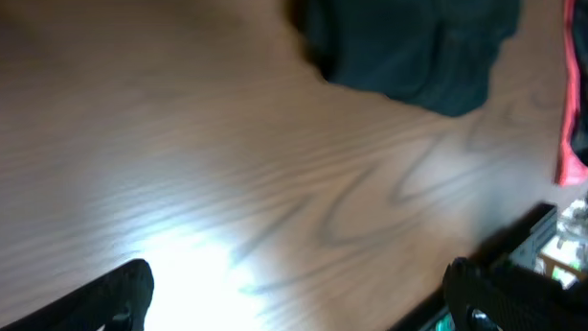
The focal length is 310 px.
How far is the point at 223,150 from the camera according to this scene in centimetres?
22.4

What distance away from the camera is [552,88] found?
0.496 meters

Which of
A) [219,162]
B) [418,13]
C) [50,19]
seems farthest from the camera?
[418,13]

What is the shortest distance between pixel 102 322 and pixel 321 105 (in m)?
0.220

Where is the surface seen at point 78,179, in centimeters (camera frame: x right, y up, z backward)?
(-12.5, -0.8, -18.1)

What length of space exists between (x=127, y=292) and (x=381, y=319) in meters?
0.335

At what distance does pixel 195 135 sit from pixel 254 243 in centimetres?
9.6

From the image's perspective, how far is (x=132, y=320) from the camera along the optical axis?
3.36 inches

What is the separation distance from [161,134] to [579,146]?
2.288 feet

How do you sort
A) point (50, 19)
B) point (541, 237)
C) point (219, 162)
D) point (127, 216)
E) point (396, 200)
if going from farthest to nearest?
point (541, 237)
point (396, 200)
point (219, 162)
point (127, 216)
point (50, 19)

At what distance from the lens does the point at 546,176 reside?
21.05 inches

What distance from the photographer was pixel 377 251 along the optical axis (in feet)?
1.080

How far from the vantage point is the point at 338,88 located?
269 mm

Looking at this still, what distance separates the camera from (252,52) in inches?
8.83

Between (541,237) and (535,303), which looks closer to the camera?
(535,303)

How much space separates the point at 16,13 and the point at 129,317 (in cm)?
16.7

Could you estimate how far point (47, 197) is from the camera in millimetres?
175

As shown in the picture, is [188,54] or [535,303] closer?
[535,303]

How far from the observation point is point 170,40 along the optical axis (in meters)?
0.196

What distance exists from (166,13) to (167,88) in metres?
0.045

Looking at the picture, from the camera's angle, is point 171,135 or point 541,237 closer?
point 171,135

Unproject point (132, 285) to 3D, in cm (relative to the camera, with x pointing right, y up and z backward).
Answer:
(-4.4, -3.3, -8.5)

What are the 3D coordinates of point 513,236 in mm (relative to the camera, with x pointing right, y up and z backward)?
(345, -111, -476)
